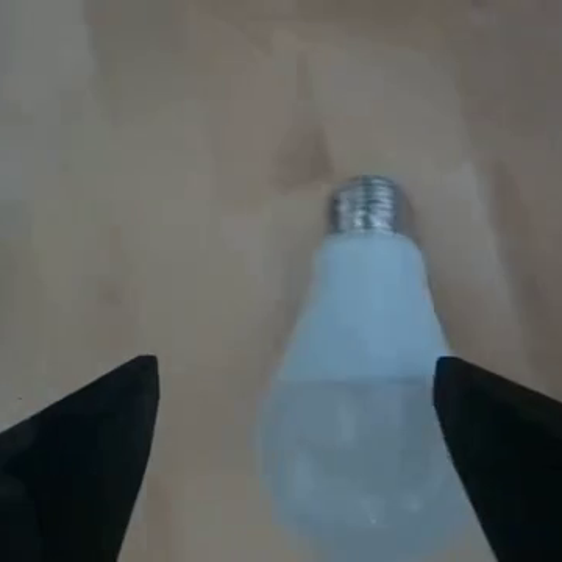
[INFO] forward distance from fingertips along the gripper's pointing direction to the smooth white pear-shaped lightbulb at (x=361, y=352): 3.8 centimetres.
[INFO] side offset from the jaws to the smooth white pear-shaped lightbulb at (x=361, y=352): Right: 2.2 centimetres.
